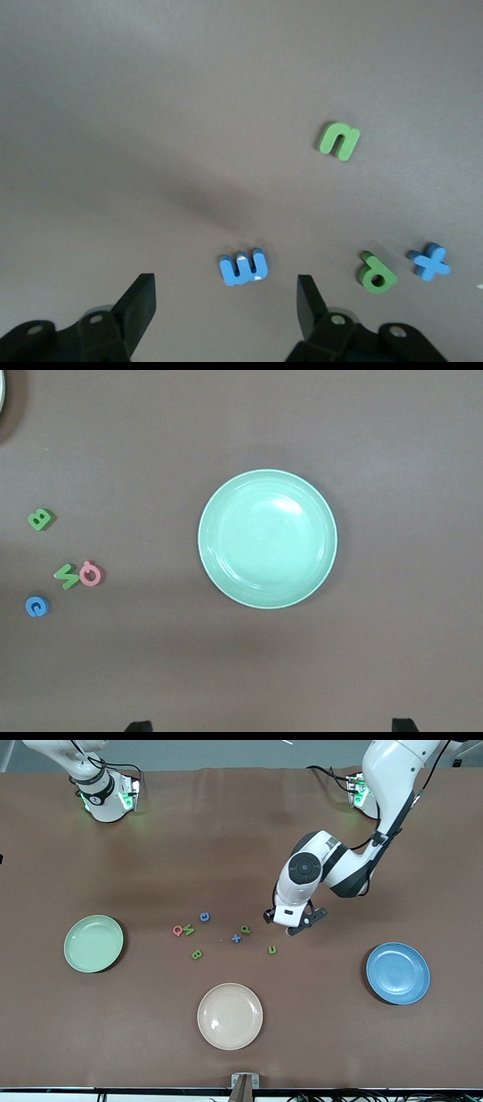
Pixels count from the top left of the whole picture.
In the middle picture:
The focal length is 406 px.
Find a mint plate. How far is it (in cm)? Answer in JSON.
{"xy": [267, 540], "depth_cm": 59.7}
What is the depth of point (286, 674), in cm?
63.1
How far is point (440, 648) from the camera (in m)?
0.619
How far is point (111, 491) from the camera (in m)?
0.593
